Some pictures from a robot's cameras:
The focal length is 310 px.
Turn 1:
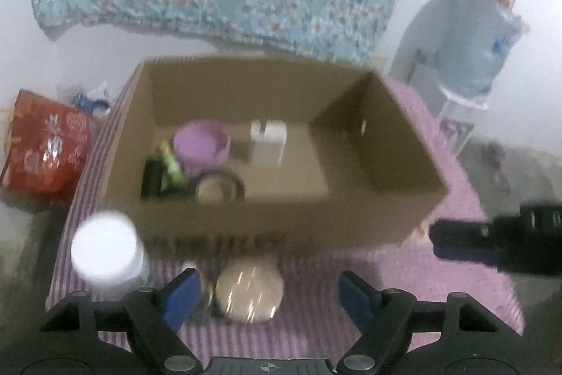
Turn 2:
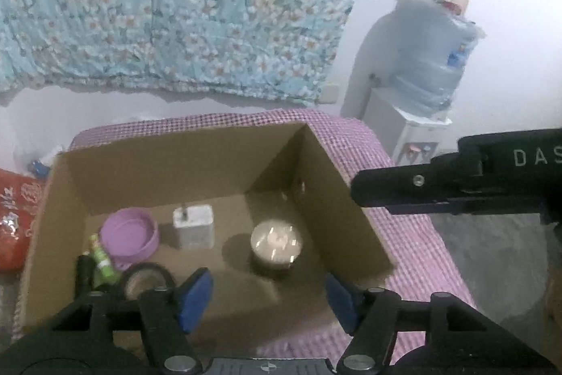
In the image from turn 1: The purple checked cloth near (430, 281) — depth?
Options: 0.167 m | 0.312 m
0.312 m
